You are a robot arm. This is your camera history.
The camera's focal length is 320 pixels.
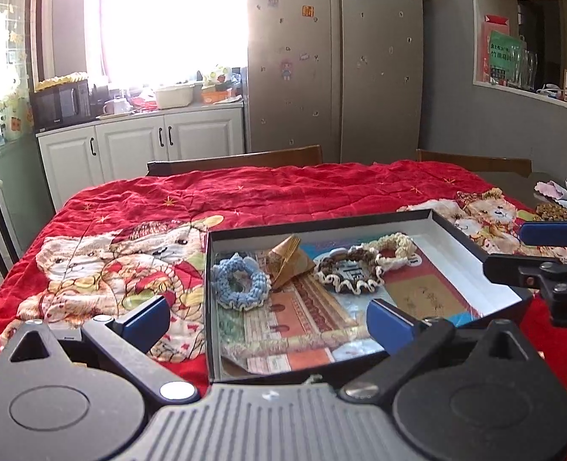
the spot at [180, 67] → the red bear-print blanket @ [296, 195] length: 1886 mm
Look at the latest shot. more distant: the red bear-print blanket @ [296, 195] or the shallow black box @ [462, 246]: the red bear-print blanket
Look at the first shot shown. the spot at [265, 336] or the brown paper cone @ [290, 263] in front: the spot at [265, 336]
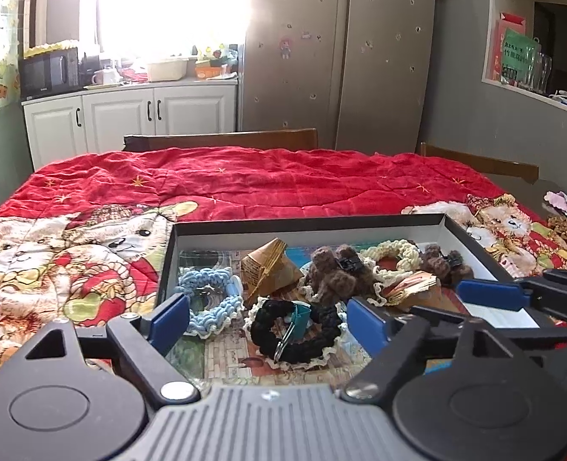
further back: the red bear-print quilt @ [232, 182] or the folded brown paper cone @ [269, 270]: the red bear-print quilt
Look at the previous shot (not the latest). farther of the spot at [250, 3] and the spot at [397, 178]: the spot at [250, 3]
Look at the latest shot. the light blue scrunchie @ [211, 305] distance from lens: 239 mm
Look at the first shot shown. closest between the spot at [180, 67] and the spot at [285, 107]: the spot at [285, 107]
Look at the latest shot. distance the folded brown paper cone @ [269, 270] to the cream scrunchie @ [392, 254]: 141 mm
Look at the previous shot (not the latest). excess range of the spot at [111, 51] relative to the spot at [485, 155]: 590 mm
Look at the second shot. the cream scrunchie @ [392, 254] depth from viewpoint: 313 mm
